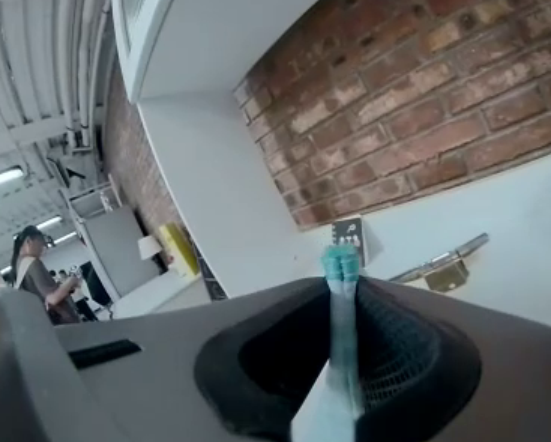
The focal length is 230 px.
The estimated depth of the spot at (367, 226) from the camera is 429 mm.
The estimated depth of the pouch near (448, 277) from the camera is 241 mm.
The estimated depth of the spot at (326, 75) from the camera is 420 mm.
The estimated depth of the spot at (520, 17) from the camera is 119 mm.
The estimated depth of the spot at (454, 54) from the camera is 231 mm.
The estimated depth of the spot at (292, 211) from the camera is 703 mm.
